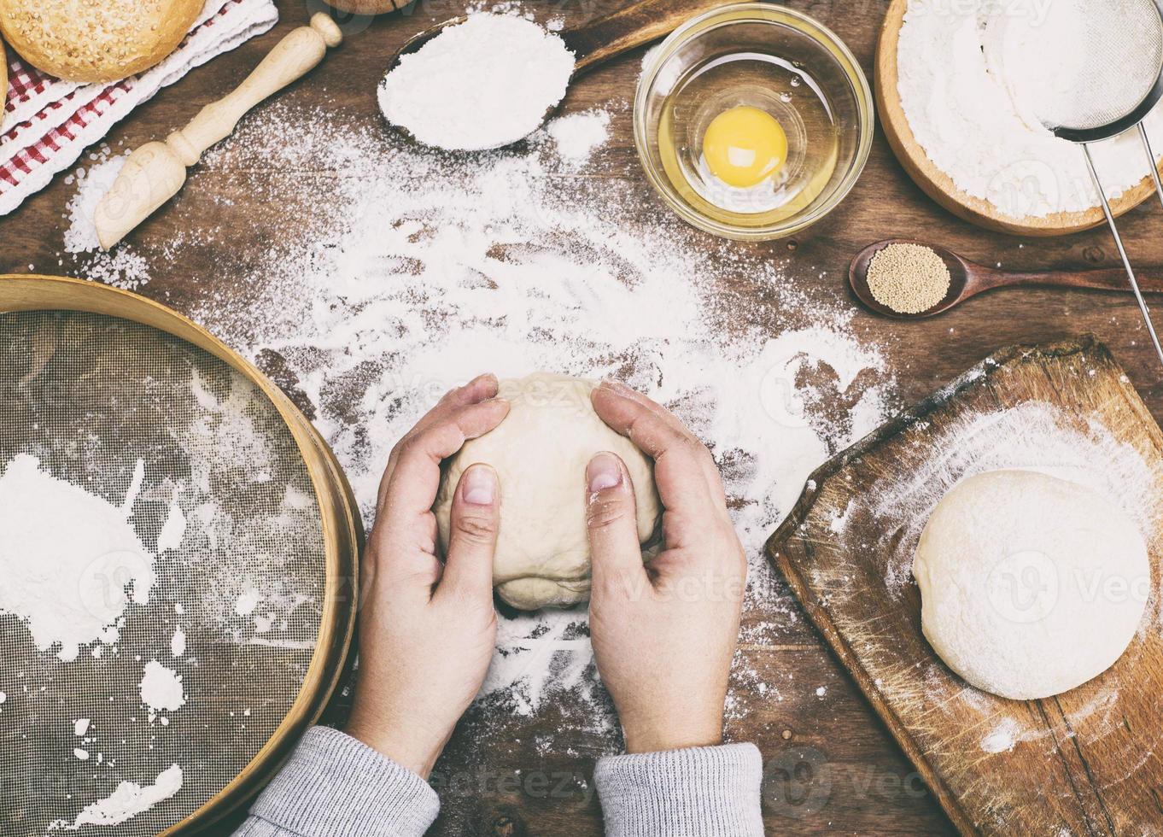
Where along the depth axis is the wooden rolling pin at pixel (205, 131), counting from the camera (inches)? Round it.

23 in

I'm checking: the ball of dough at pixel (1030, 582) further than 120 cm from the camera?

no

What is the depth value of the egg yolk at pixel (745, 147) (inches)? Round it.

23 in

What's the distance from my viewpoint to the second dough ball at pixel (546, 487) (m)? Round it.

0.52 m

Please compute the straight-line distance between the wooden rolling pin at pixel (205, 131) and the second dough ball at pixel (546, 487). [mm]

294 mm

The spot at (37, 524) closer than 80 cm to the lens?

yes

